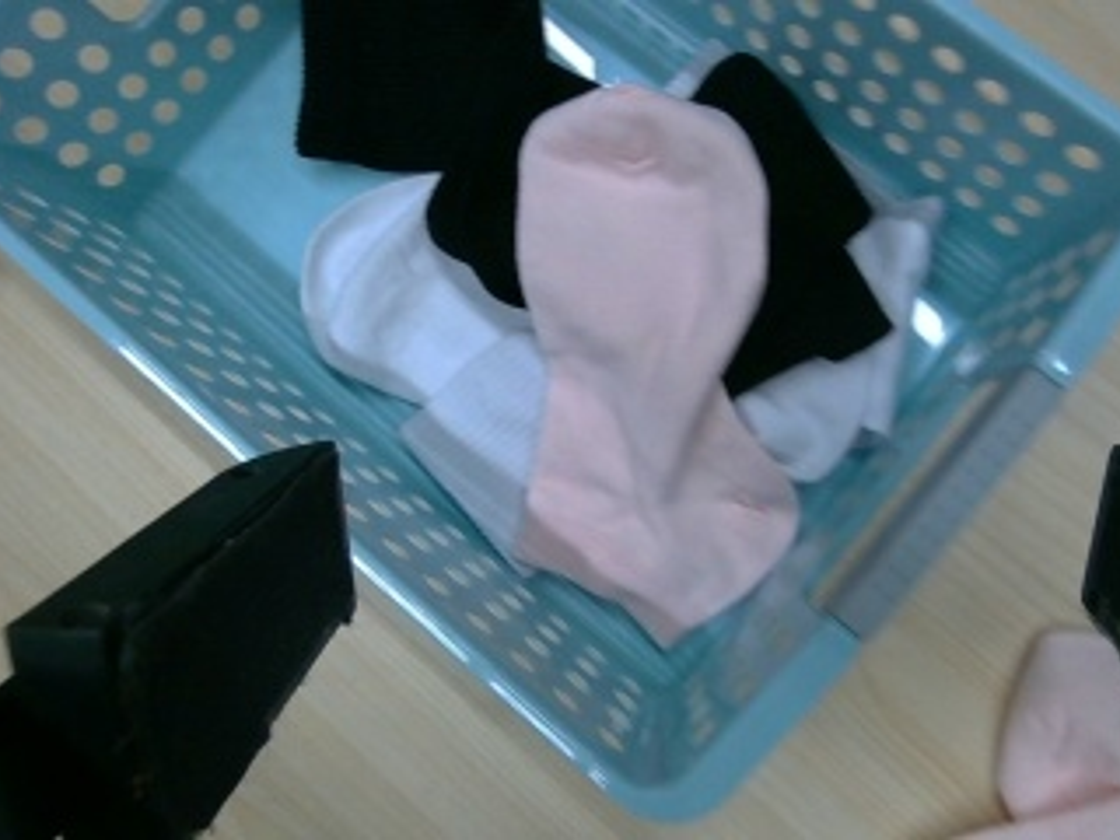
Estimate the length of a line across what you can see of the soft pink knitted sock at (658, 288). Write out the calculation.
Actual size ~ 17.2 cm
Endpoints: (658, 96), (658, 642)
Size in pixels = 642 - 96 = 546 px
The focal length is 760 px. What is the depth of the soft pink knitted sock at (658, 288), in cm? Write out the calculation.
Distance from the camera = focal length * actual size / size in pixels = 760 * 17.2 / 546 = 23.9 cm
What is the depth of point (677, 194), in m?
0.224
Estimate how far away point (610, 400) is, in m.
0.245
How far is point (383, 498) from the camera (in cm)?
22.9
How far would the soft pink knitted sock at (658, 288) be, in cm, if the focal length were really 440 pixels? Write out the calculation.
Distance from the camera = focal length * actual size / size in pixels = 440 * 17.2 / 546 = 13.9 cm
